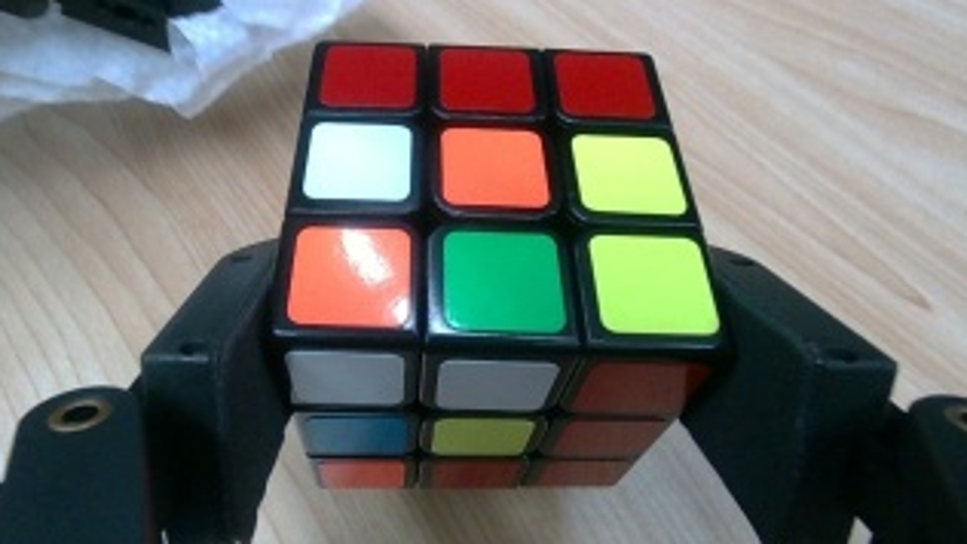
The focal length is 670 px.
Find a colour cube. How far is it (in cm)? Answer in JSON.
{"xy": [500, 334], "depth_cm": 7.1}
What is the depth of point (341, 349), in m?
0.071
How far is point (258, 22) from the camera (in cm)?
16.3
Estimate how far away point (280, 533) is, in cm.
14.5
